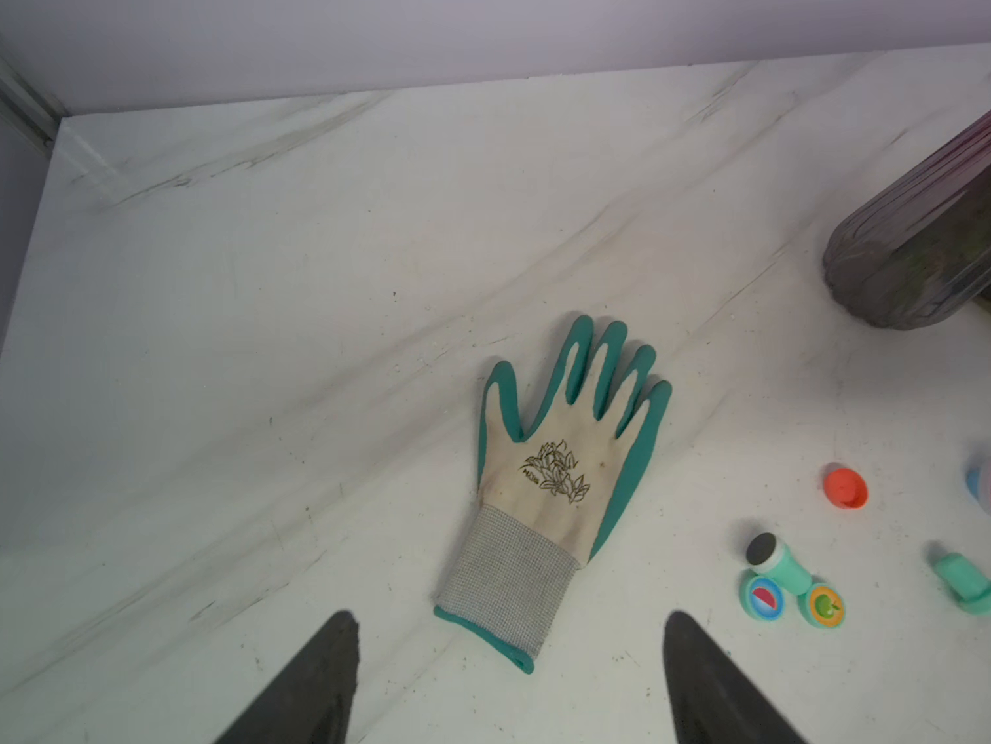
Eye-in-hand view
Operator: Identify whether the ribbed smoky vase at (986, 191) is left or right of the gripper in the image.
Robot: Right
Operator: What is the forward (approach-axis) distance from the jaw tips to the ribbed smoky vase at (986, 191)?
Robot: 22.3 cm
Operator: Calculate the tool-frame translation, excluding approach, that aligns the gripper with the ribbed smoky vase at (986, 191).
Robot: Right by 28.2 cm; up by 6.7 cm
